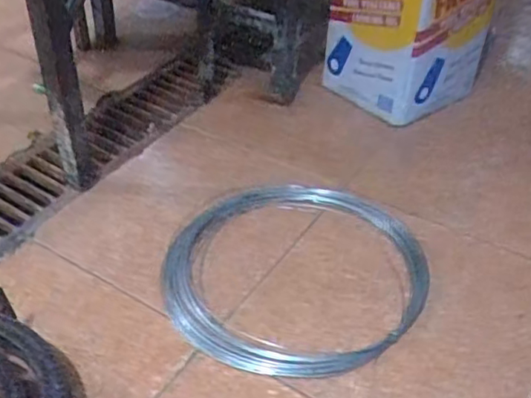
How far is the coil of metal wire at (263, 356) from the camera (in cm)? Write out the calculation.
Edges: (161, 280), (429, 280)
Physical size ≈ 39.7 cm
Size in pixels = 429 - 161 = 268 px
Focal length ≈ 600 px
Distance = focal length * physical size / size in pixels = 600 * 39.7 / 268 = 88.9 cm
